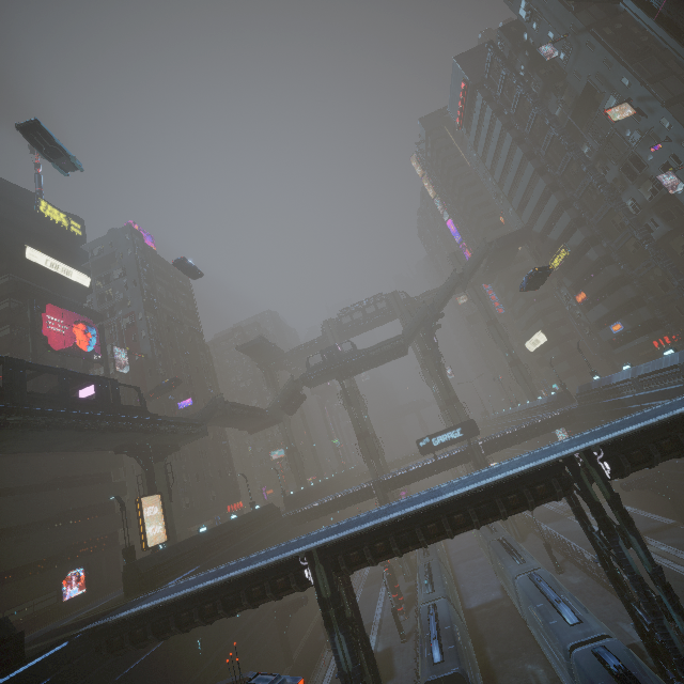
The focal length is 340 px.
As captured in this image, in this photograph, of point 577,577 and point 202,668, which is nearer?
point 202,668

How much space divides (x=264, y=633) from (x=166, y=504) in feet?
49.3

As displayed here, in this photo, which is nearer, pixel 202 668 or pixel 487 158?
pixel 202 668

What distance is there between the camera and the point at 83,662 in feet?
56.2

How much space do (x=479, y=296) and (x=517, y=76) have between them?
36327 mm

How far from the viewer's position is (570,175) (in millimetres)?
45156

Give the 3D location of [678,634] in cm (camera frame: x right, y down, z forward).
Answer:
(1820, 1583, 1852)

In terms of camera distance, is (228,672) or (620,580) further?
(228,672)

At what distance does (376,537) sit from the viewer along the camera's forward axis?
16484 mm

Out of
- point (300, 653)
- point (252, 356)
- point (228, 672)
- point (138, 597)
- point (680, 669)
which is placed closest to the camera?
point (680, 669)

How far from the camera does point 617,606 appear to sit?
2380 centimetres

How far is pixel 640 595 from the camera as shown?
14.4 m

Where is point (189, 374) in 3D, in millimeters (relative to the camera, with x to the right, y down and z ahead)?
(-24757, 5299, 55594)

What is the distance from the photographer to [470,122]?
58375 mm

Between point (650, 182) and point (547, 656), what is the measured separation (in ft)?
140

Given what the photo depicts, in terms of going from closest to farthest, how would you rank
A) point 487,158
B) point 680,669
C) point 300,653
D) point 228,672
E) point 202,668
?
point 680,669 < point 202,668 < point 228,672 < point 300,653 < point 487,158

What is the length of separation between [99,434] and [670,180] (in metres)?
55.0

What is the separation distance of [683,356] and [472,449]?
24.4m

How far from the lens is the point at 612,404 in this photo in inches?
1350

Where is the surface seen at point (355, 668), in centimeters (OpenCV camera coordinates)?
(61, 1492, 1562)

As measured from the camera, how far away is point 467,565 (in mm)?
42844

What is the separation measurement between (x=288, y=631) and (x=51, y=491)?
26.7m

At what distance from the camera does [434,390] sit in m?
66.8
